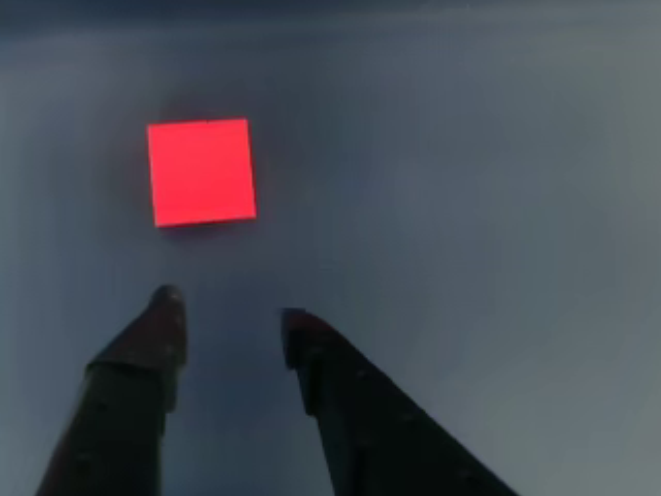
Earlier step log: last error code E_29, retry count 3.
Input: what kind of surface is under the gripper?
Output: Plain, smooth grey-blue surface
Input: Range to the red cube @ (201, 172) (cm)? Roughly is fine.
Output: 14 cm.
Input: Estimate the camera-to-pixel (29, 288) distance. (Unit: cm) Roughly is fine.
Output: 16 cm.
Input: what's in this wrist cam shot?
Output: Two dark gripper fingers are open near a bright red square block on a plain grey-blue surface.
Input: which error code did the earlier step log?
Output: E_29
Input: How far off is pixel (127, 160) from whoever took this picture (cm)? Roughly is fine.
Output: 17 cm.
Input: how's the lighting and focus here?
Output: Dim and slightly blurry
